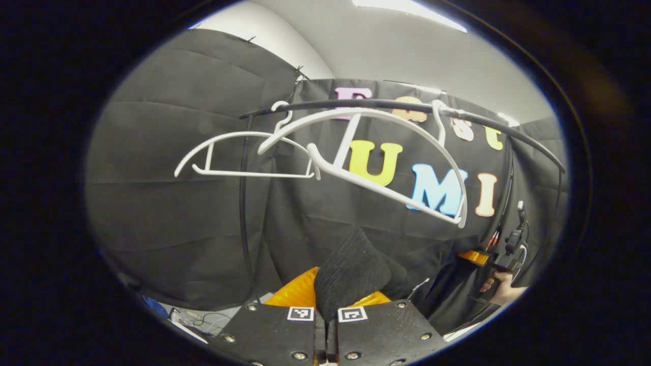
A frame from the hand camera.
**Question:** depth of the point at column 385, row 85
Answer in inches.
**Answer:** About 38.8 inches.

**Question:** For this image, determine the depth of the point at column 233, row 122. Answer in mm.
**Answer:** About 761 millimeters.

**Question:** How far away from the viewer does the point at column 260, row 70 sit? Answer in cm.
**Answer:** About 84.0 centimeters.

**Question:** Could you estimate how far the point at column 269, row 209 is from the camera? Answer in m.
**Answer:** About 1.050 meters.

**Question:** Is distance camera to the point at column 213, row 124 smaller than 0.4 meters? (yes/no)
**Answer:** No.

